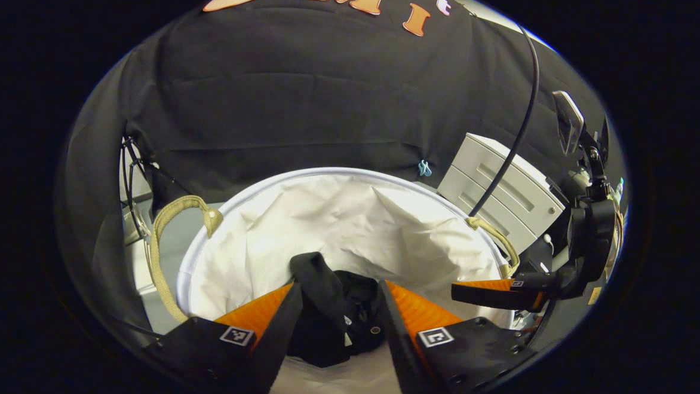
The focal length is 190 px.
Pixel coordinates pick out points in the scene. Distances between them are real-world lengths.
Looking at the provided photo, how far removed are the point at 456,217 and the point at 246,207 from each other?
322mm

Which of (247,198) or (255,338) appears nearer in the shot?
(255,338)

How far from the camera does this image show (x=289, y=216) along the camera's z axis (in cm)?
28.9

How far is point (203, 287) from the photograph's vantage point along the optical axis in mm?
110

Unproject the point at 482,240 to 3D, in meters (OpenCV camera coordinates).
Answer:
(0.226, 0.079, 0.259)

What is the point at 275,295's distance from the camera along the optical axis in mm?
114

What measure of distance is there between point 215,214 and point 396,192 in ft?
0.93

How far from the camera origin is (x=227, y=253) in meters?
0.16

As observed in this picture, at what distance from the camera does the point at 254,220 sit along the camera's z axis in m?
0.22

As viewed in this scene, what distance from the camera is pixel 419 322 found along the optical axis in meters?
0.08

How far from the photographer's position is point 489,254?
0.770 ft

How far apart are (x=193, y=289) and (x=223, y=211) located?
0.10 metres

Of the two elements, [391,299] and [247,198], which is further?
[247,198]

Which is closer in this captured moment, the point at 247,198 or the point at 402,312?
the point at 402,312

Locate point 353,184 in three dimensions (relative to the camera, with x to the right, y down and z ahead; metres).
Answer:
(0.007, -0.024, 0.322)

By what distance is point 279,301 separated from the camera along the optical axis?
0.11 meters

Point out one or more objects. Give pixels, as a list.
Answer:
- white laundry hamper (341, 213)
- black garment (329, 311)

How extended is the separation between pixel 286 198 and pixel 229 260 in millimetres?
132
